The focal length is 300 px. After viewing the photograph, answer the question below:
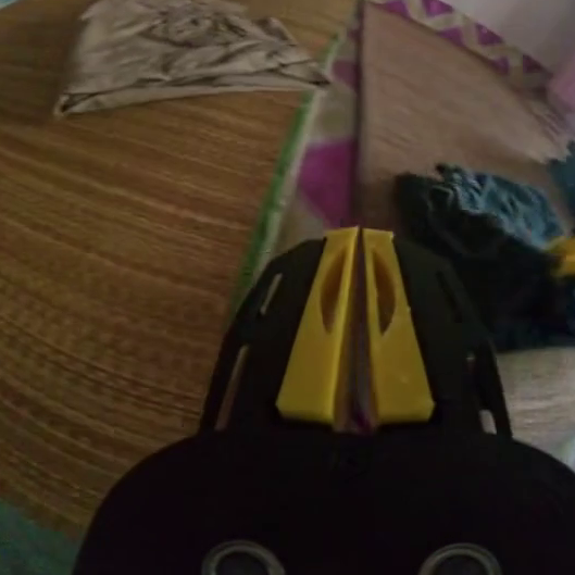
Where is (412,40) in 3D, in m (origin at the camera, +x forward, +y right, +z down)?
(0.905, 0.463, -0.999)

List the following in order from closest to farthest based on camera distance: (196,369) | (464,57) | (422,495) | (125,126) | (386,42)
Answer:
1. (422,495)
2. (196,369)
3. (125,126)
4. (386,42)
5. (464,57)

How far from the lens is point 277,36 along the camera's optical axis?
49.1 cm

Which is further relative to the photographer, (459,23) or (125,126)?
(459,23)

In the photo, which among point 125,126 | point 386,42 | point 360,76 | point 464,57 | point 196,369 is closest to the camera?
point 196,369

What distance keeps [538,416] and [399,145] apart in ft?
1.523

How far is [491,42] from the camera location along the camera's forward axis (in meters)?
1.189

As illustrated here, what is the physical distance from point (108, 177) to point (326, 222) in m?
0.252

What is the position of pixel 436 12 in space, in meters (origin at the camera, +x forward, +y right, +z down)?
(1.157, 0.787, -1.596)

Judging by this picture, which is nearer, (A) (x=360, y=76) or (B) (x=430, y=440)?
(B) (x=430, y=440)

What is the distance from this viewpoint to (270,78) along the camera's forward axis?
1.366 ft

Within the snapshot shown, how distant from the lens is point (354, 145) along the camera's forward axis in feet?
1.447

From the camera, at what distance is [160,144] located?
1.072ft

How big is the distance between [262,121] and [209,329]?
0.955 ft

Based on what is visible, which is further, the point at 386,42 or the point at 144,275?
the point at 386,42

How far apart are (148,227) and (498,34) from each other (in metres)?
2.181

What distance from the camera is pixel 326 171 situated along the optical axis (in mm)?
398

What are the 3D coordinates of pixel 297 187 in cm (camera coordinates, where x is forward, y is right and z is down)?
(37.4, 1.0, -12.4)

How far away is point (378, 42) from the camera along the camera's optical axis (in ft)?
2.444

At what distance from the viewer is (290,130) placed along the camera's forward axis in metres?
0.389

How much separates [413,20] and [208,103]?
171.9 centimetres

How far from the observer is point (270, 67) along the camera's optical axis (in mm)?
424

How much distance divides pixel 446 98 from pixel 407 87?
0.502 feet
